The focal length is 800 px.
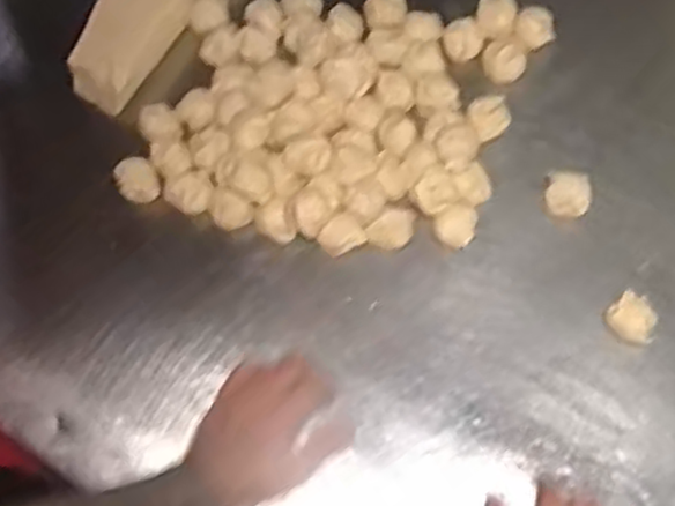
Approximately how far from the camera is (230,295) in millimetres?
773

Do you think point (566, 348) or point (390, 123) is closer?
point (566, 348)

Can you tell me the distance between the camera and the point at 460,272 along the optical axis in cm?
76.5

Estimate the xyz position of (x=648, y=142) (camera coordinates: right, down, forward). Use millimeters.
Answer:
(314, -111, 794)

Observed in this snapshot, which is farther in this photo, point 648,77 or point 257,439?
point 648,77

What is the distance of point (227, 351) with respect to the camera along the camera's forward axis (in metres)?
0.76

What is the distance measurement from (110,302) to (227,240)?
0.414 ft

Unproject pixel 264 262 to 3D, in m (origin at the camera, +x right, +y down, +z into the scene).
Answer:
(-0.070, 0.010, 0.780)

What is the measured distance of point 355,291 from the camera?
0.76 meters

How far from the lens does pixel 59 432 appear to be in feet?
2.45

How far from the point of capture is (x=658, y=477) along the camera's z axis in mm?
669

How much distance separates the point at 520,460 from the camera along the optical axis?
0.69 m

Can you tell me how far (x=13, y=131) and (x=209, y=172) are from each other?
0.928 ft

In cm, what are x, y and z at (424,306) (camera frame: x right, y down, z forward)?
(8.2, 5.1, 75.3)

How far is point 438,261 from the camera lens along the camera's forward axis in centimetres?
76.9

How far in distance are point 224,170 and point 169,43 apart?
183 millimetres

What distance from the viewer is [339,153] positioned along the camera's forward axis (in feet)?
2.49

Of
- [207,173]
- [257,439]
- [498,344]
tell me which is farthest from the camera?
[207,173]

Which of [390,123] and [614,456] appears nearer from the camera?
[614,456]

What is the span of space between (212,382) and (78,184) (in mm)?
332

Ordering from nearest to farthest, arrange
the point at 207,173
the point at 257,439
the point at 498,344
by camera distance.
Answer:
the point at 257,439
the point at 498,344
the point at 207,173

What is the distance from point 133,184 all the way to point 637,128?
51.0cm

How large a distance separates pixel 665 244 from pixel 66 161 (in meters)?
0.66
